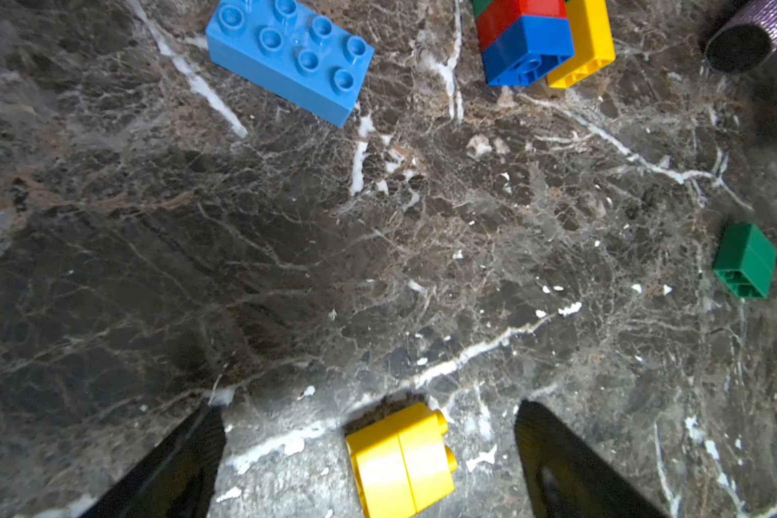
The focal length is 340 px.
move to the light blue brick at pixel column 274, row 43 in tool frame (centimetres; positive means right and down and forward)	(-3.7, -8.9, 9.2)
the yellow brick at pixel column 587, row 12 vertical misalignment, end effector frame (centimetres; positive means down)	-10.3
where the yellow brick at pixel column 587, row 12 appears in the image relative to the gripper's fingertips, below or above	above
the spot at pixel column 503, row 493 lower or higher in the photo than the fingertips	lower
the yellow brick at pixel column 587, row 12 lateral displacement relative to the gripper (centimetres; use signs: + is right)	12.2
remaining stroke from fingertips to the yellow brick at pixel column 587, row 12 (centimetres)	15.1
